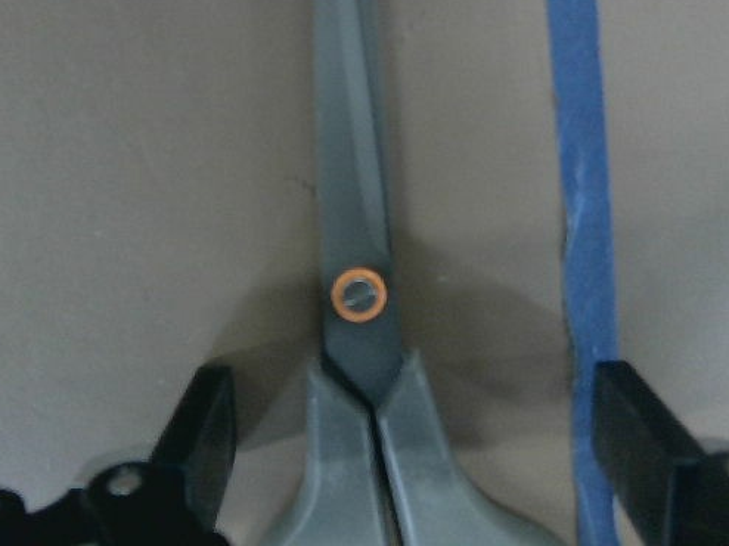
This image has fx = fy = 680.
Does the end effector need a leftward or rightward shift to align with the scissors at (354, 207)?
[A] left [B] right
[A] left
